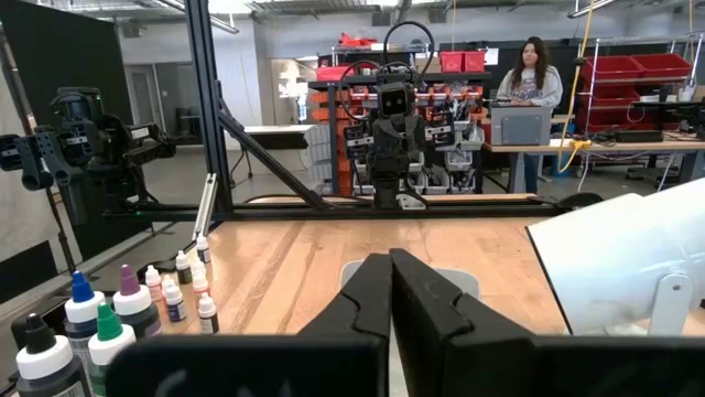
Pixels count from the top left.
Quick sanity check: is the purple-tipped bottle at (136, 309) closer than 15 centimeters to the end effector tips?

no

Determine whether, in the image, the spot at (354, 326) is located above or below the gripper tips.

below

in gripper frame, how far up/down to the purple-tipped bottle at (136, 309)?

down by 13.9 centimeters

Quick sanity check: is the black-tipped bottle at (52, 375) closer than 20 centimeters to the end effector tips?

no

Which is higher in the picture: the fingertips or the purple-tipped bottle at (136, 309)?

the fingertips

